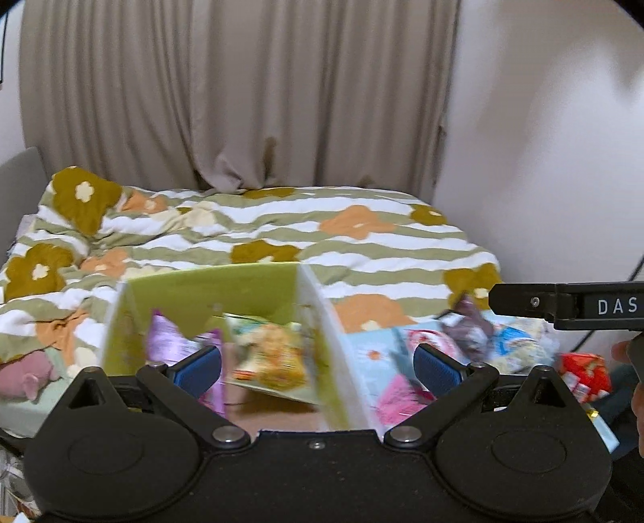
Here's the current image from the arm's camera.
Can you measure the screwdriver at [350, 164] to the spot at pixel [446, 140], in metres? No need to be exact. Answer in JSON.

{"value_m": null}

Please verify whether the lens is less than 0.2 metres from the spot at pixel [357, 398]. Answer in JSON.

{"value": false}

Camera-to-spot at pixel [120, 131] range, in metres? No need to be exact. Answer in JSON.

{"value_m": 1.04}

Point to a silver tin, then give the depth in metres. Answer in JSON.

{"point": null, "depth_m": null}

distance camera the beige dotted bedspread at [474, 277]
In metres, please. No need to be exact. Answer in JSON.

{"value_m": null}

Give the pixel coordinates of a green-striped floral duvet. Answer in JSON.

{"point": [282, 225]}

